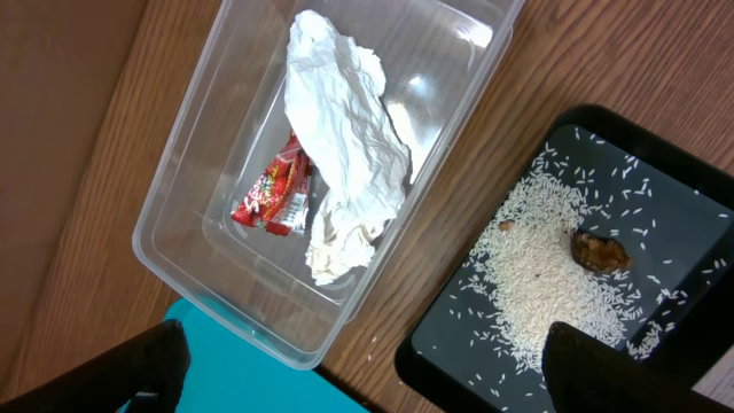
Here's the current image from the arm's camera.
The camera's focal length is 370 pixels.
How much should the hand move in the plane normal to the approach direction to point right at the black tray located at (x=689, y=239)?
right 255 mm, then down 74 mm
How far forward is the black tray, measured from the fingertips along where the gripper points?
around 182 mm
